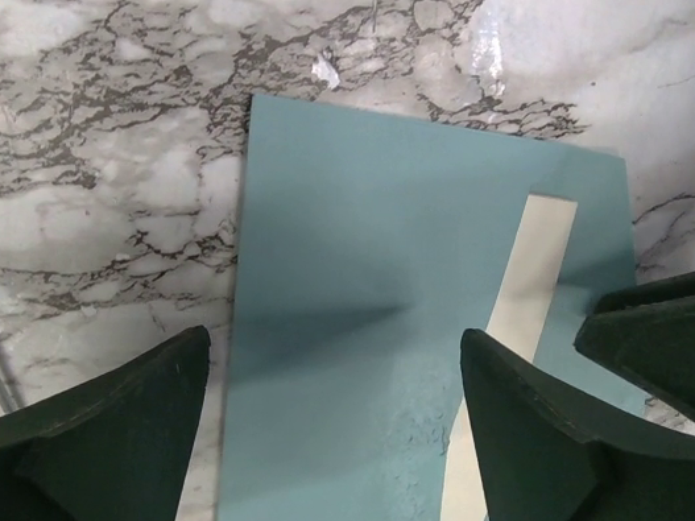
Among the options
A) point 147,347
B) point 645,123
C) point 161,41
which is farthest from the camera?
point 645,123

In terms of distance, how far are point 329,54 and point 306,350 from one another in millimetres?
88

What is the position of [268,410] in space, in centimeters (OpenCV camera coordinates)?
(-2.6, 4.9, 16.8)

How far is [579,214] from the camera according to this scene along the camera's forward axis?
0.185 metres

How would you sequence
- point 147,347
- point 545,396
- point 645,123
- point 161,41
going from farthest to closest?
point 645,123 → point 147,347 → point 161,41 → point 545,396

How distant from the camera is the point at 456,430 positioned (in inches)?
7.55

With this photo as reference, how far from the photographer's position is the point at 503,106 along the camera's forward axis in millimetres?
164

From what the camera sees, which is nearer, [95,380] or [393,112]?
[95,380]

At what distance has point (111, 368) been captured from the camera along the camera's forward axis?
14.8 centimetres

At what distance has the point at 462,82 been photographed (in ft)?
0.515

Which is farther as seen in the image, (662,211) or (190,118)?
(662,211)

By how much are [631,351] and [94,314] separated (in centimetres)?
15.5

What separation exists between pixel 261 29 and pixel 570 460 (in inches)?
4.77

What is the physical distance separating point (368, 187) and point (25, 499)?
0.377 feet

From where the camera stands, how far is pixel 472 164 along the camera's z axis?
165 mm

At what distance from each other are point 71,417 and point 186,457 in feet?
0.172

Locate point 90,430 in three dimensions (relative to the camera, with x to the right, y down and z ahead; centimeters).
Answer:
(-4.2, 2.8, 8.3)

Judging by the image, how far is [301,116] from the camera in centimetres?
14.5

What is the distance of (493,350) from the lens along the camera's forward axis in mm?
123

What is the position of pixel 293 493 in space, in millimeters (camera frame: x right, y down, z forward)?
(-19, 83, 181)

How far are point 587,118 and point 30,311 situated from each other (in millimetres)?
181

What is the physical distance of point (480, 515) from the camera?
21.0 centimetres
